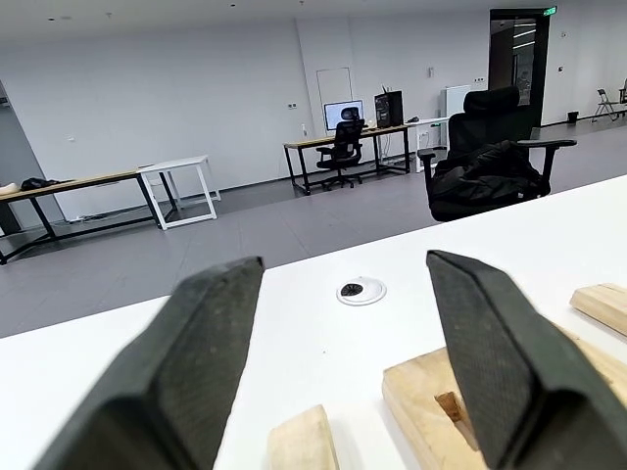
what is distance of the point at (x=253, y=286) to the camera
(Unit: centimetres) 9.0 cm.
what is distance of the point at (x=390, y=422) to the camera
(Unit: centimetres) 21.1 cm.
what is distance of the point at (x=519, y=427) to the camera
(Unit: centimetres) 5.1 cm.
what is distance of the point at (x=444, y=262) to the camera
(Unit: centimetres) 8.4 cm.
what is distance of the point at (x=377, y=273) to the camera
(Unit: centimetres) 41.5 cm.
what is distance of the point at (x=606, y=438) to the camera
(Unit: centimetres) 4.1 cm.
